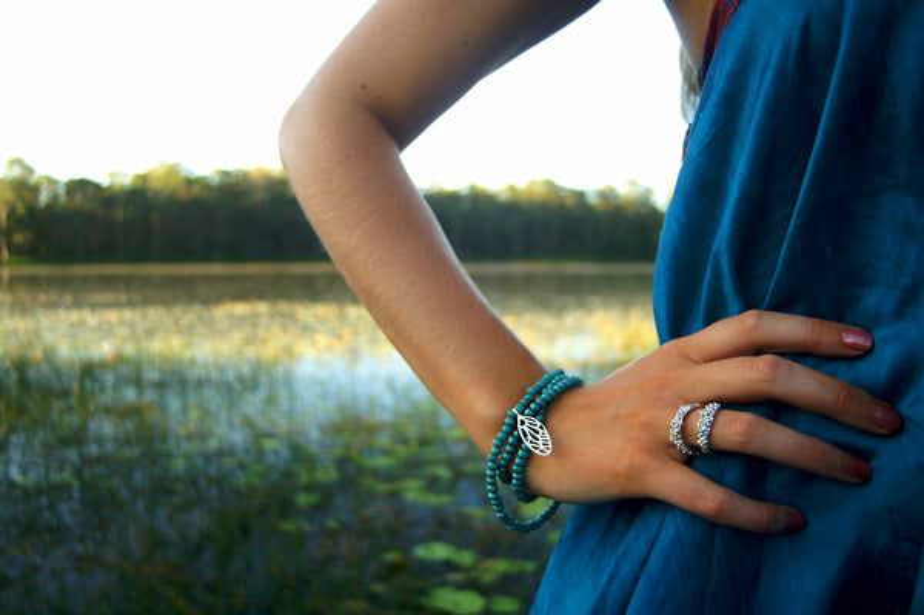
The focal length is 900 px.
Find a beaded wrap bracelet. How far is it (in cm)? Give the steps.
Location: (522, 446)
Opposite edges: (504, 523), (547, 373)
Span in pixels = √((547 - 504)² + (523 - 373)²) = 156 px
Real span ≈ 7.3 cm
Depth = focal length · real span / span in pixels = 900 · 7.3 / 156 = 42.1 cm
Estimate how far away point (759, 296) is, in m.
0.390
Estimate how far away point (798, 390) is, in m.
0.355
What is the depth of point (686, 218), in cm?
40.7
